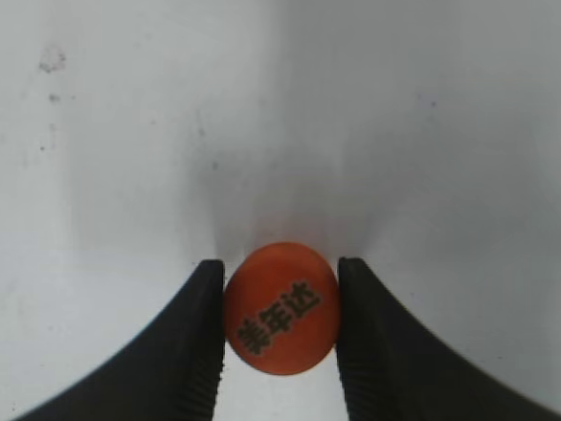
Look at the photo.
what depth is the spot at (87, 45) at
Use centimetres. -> 11.9 centimetres
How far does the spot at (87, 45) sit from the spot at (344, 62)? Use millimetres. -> 65 millimetres
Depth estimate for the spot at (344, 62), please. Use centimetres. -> 11.6 centimetres
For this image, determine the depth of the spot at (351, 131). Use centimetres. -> 12.0 centimetres
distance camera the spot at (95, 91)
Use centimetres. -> 12.3 centimetres
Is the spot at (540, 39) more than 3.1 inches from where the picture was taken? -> Yes
